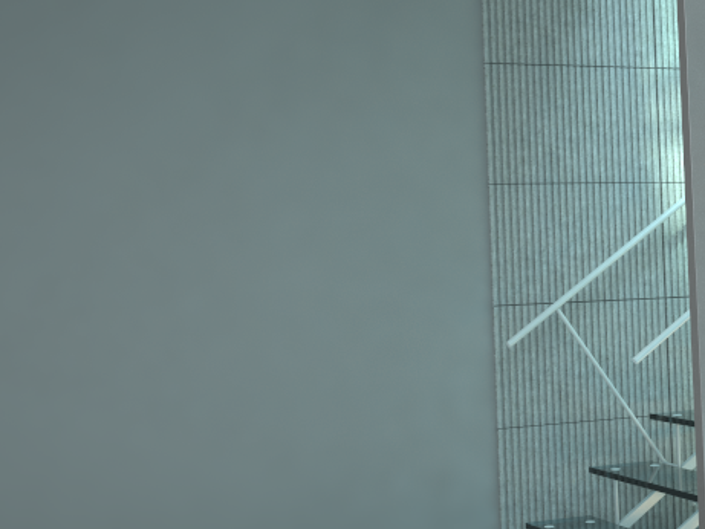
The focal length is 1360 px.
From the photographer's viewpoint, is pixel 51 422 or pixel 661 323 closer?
pixel 51 422

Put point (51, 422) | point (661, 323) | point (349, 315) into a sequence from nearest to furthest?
point (51, 422) < point (349, 315) < point (661, 323)

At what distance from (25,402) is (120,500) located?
15.7 inches

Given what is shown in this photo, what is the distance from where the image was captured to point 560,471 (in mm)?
4519

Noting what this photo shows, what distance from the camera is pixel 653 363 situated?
464 centimetres

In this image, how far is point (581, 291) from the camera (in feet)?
15.0

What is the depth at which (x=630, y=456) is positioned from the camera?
15.1ft

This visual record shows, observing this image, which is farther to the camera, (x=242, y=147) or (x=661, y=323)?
(x=661, y=323)

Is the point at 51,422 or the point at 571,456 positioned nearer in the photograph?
the point at 51,422

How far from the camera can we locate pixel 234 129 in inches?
167

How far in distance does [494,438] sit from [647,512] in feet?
2.07

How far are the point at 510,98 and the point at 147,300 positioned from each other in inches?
53.3

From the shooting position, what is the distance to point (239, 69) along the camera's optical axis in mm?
4244

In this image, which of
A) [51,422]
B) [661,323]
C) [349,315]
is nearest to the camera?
[51,422]

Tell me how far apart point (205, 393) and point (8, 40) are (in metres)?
1.19

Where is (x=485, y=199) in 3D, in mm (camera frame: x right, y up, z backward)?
(441, 216, -4473)

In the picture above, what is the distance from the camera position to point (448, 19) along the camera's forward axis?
4.45 meters

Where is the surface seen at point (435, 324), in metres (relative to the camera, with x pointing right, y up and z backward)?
(0.27, -0.20, -4.41)

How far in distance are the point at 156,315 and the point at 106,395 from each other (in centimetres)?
27

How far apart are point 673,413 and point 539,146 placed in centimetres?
100

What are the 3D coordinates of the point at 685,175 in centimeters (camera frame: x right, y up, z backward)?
(62, 17, -247)

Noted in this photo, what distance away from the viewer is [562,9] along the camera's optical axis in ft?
14.9

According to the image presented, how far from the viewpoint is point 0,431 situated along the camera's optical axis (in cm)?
403
